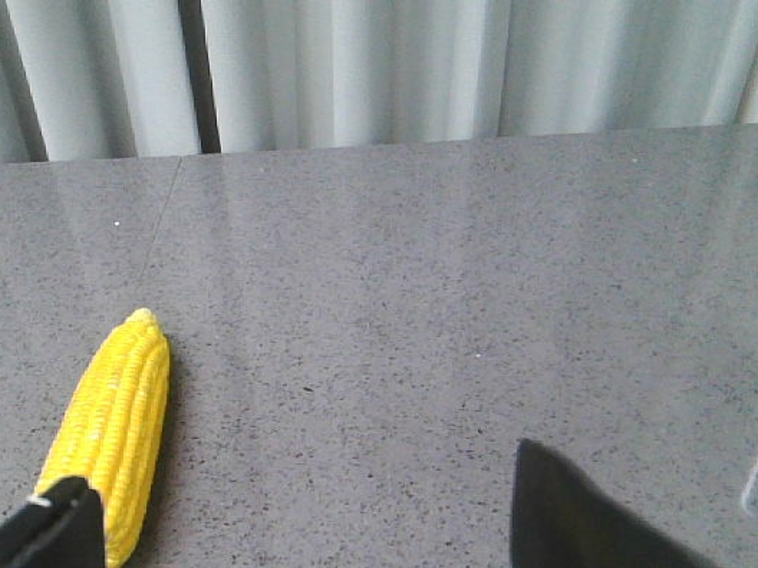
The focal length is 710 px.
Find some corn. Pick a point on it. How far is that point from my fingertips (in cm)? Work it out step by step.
Where the fingertips would meet: pixel (316, 521), depth: about 11.7 cm
Corn: pixel (106, 443), depth: about 32.1 cm
Ahead = object depth - fingertip depth = 32.1 - 11.7 = 20.4 cm
Right of the fingertips: about -9.0 cm
Down from the fingertips: about 2.1 cm
Distance = sqrt(ahead^2 + right^2 + down^2) = sqrt(20.4^2 + (-9.0)^2 + 2.1^2) = 22.4 cm
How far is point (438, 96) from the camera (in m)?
0.680
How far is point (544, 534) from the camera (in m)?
0.104
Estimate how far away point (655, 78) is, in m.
0.680
